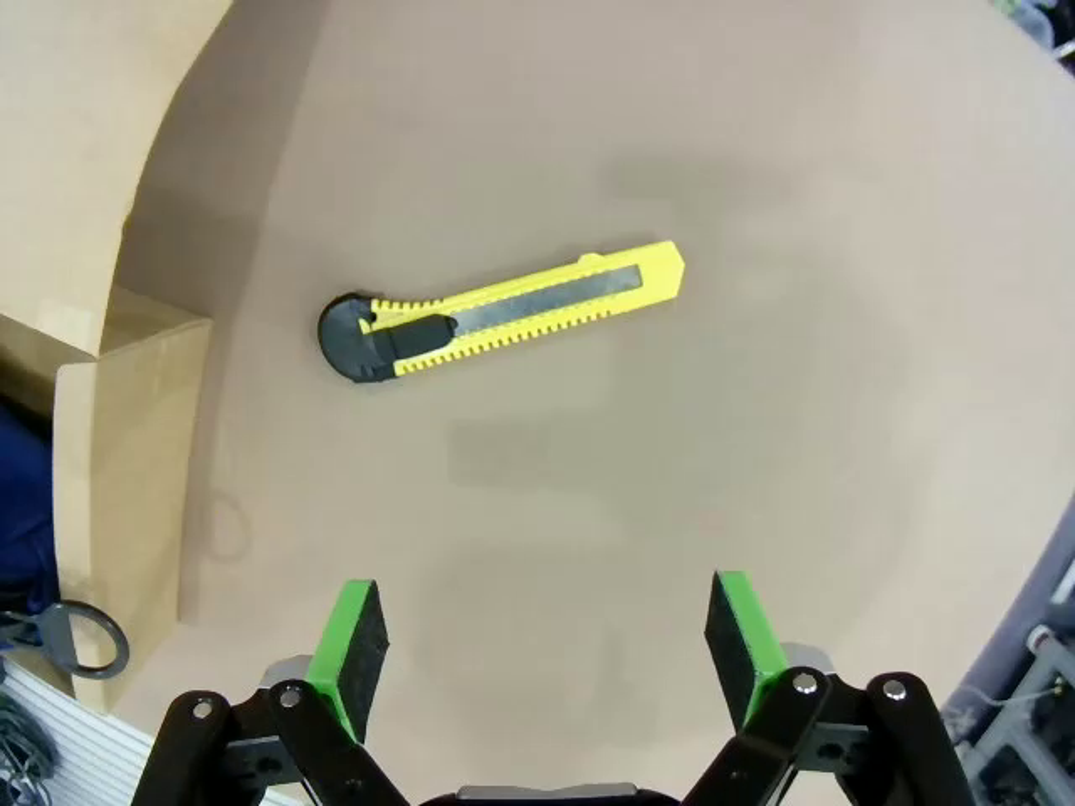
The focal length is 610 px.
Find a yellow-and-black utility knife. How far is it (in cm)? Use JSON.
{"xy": [375, 340], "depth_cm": 23.3}
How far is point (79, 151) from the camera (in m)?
0.15
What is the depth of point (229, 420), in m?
0.26
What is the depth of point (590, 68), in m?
0.21
